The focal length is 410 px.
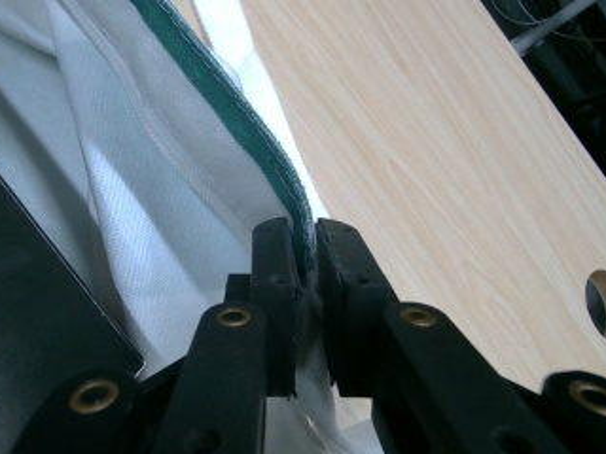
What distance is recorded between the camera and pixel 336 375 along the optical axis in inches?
3.22

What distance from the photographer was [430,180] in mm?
254

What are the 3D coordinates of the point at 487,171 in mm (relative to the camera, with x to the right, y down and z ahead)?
(119, -36, 278)

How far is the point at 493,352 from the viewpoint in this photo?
0.24 m

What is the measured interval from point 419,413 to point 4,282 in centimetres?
9.8

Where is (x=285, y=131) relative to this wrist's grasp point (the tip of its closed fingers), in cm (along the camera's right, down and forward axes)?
(-0.8, -5.6, 10.2)

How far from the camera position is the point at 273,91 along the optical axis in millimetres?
219

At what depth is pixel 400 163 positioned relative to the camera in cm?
24.7

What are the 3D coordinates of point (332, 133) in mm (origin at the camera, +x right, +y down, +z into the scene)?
(16, -52, 231)

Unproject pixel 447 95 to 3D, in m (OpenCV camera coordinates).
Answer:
(0.095, -0.087, 0.281)

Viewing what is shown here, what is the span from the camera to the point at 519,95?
0.32 metres

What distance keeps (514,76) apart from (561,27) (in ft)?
4.85

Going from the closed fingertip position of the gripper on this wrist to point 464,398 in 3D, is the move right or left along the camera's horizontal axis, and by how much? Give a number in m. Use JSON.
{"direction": "right", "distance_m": 0.022}

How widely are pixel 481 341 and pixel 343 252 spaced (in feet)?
0.61

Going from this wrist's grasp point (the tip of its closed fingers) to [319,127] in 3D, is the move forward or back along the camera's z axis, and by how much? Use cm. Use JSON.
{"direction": "forward", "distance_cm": 11.5}

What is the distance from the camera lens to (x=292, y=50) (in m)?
0.23

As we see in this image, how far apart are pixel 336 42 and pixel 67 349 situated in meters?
0.22

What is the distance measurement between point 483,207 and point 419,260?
67mm

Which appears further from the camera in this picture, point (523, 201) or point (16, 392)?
point (523, 201)

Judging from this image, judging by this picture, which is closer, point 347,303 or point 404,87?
point 347,303

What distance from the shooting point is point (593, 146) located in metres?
0.92

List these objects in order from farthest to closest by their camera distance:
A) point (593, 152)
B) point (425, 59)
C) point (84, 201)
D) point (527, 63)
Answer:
point (527, 63) > point (593, 152) > point (425, 59) > point (84, 201)

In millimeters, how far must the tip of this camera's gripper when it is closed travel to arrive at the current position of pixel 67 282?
62

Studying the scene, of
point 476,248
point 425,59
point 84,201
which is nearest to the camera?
point 84,201

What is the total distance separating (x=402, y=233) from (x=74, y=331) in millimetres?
176

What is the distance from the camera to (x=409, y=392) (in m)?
0.06

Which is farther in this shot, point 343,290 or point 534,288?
point 534,288
